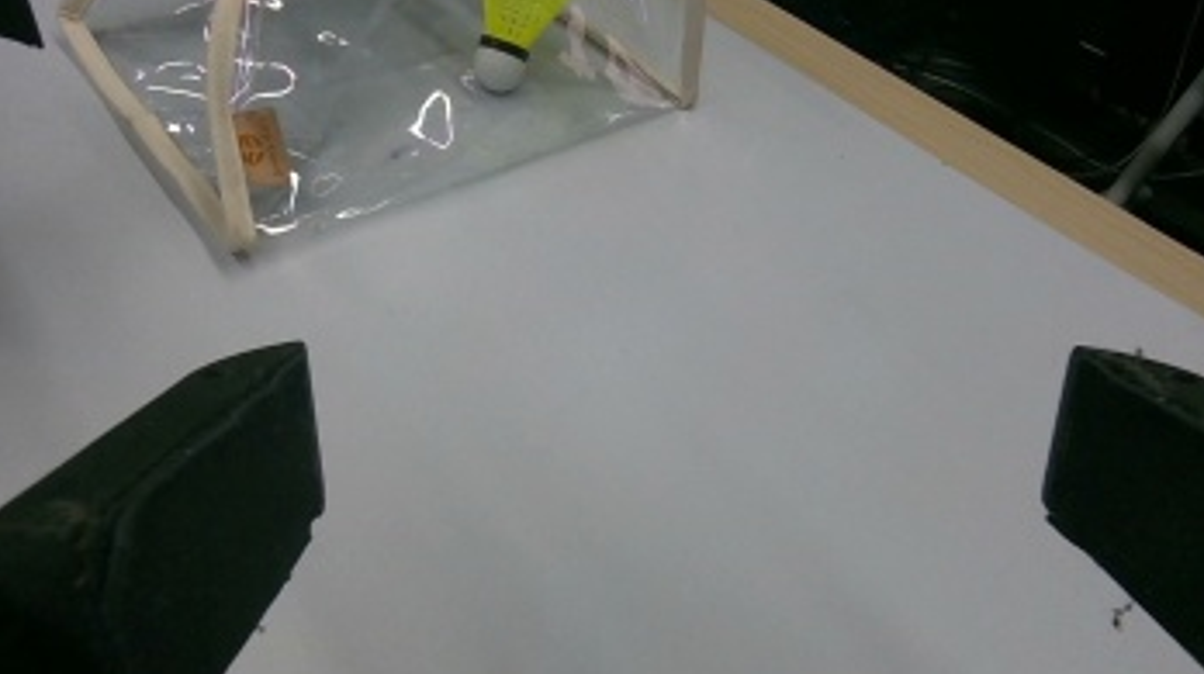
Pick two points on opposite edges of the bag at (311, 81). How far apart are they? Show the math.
True size ≈ 29.4 cm
Edges: (91, 81), (697, 81)
Size in pixels = 697 - 91 = 606 px
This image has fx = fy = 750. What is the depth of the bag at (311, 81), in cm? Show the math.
Depth = focal length · true size / size in pixels = 750 · 29.4 / 606 = 36.4 cm
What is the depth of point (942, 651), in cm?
22.5
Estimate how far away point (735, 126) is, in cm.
40.8
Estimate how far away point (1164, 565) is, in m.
0.08
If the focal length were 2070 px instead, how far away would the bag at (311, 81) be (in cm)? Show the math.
Depth = focal length · true size / size in pixels = 2070 · 29.4 / 606 = 100.4 cm
